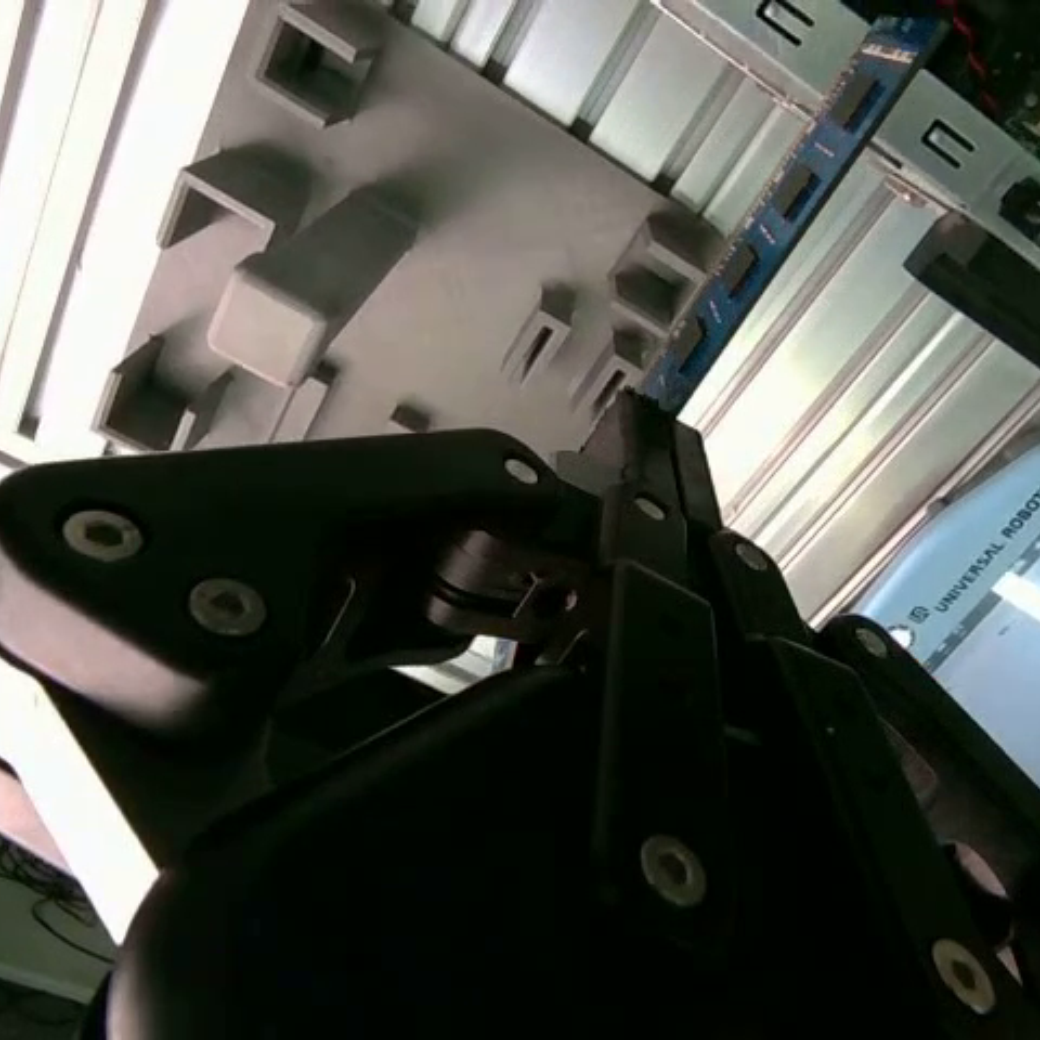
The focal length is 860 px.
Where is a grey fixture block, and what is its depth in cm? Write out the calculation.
Location: (293, 293)
Endpoints: (267, 250), (351, 318)
Span in pixels = √((351 − 267)² + (318 − 250)²) = 108 px
Actual span ≈ 2.9 cm
Depth = focal length × actual span / span in pixels = 860 × 2.9 / 108 = 23.1 cm
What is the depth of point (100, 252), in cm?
37.0
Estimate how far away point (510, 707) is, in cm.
8.1
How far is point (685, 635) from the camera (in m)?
0.093
